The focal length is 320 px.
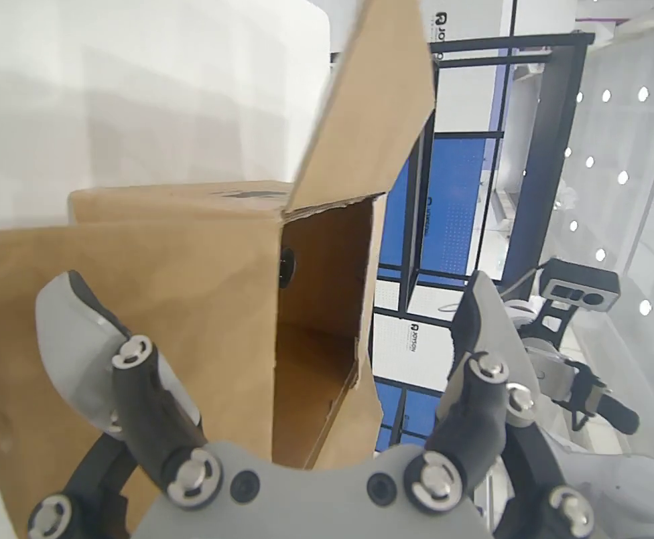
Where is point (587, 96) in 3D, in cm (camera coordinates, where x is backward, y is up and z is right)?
(-465.8, 260.0, 394.3)

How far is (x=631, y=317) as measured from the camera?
14.637 feet

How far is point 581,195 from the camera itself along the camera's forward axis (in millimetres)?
5067

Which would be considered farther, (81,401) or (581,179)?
(581,179)

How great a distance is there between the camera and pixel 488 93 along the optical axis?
8.394ft

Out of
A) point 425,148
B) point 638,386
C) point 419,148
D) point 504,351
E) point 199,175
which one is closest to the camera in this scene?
point 504,351

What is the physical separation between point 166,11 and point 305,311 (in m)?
0.365

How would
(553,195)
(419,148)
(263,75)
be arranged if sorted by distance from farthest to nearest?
(419,148)
(553,195)
(263,75)

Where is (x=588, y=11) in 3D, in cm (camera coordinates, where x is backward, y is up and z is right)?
(-334.1, 289.8, 295.9)

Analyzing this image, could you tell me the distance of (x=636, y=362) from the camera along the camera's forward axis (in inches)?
169.87

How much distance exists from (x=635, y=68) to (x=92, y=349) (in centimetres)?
616.5

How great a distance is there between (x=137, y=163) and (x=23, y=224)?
0.310 feet

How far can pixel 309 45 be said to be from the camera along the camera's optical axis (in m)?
0.488

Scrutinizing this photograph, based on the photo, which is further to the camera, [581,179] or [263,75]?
[581,179]

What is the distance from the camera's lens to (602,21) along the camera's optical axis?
3.413 metres

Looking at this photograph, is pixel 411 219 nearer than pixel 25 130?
No

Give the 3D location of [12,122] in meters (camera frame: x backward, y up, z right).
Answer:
(-0.161, 0.083, -0.178)

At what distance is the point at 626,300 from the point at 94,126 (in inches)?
245.38

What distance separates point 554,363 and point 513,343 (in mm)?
297

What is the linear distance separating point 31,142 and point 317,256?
30.5 centimetres

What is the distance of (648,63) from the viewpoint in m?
3.669

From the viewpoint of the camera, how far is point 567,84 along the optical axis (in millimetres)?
697

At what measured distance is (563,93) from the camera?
0.715 m
